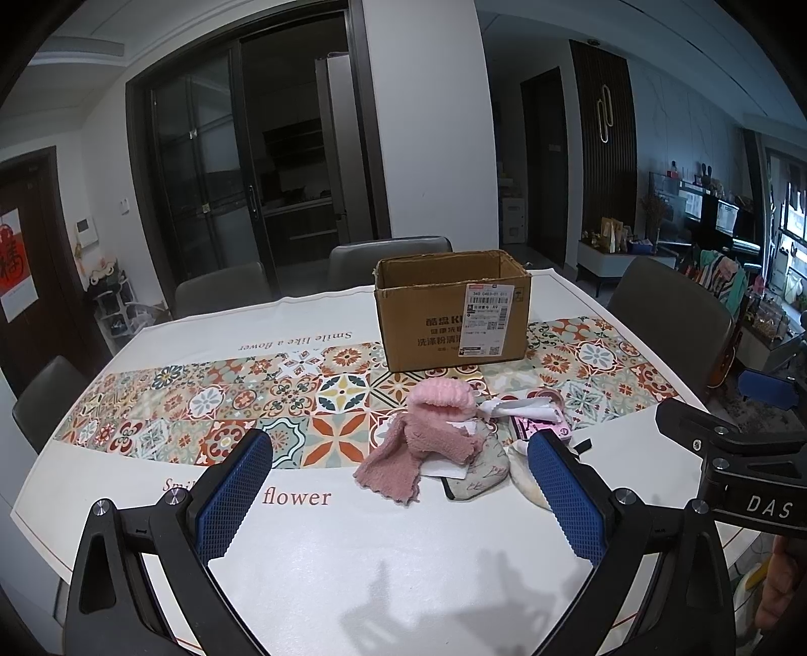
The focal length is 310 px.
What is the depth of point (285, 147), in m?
2.912
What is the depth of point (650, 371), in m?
0.417
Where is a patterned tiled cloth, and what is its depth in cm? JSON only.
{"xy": [321, 404], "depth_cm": 46.3}
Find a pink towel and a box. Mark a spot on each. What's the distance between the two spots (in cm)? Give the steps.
Pink towel: at (391, 470), depth ~ 33.7 cm
Box: at (441, 304), depth ~ 44.0 cm
Gap in the image plane ~ 21.4 cm
Depth gap = 44.0 - 33.7 = 10.3 cm
Straight-line distance = sqrt(gap in the image plane**2 + depth gap**2) = sqrt(21.4**2 + 10.3**2) = 23.7 cm
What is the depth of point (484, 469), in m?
0.312
